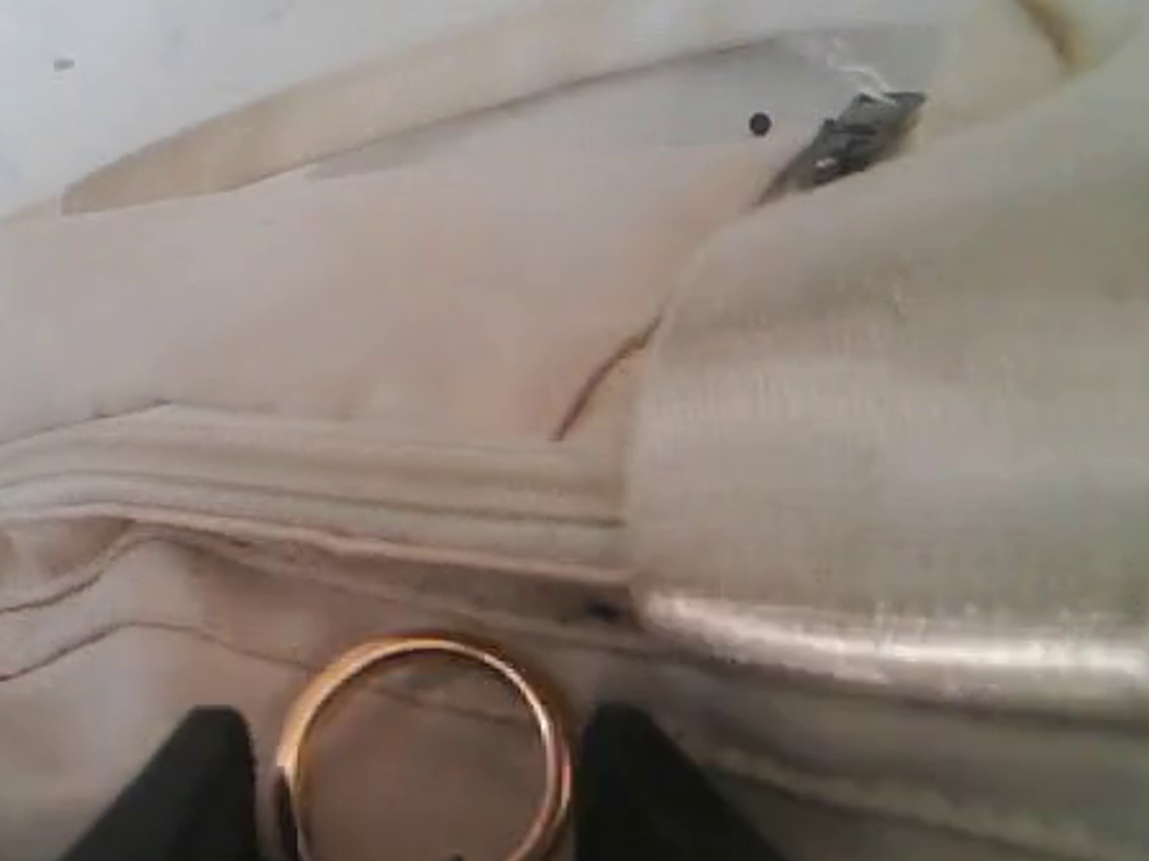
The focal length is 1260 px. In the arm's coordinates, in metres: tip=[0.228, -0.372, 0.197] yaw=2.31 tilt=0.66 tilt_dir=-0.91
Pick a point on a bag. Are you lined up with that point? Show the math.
Bag: at (793, 444)
Where the gripper would land if lowered vertically: (921, 430)
Offset right in the image ≈ 0.027 m (measured in the arm's xy plane; from this camera angle, the point appears left of the landing spot)
Offset up in the image ≈ 0.037 m
Image right, in the arm's axes = (cos(yaw), sin(yaw)) = (cos(2.31), sin(2.31)) = (-0.674, 0.739)
Image up, in the arm's axes = (-sin(yaw), cos(yaw)) = (-0.739, -0.674)
Move = offset right * image right + offset up * image up = 0.027 * (-0.674, 0.739) + 0.037 * (-0.739, -0.674) = (-0.046, -0.005) m
Goal = tip + move = (0.228, -0.372) + (-0.046, -0.005) = (0.182, -0.377) m
Length of the move = sqrt((-0.046)^2 + (-0.005)^2) = 0.046 m
Lined up (within 0.02 m)? 0.046 >= 0.02, so no
